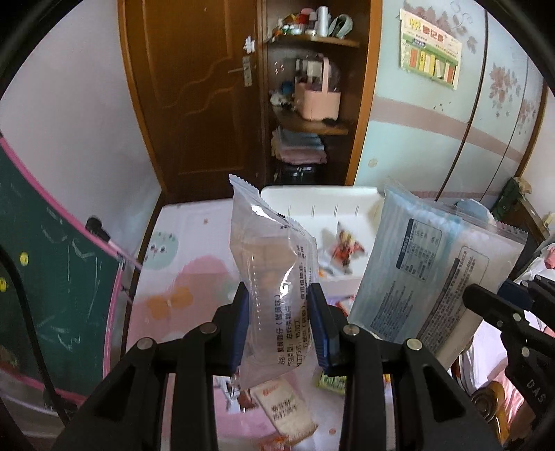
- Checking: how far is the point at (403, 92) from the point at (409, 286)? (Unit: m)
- 0.93m
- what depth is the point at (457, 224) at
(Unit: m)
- 0.10m
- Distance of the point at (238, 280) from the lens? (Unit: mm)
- 429mm
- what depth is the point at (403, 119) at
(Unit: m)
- 0.74m
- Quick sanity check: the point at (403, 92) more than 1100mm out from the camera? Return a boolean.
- false
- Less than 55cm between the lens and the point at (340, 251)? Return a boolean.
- true
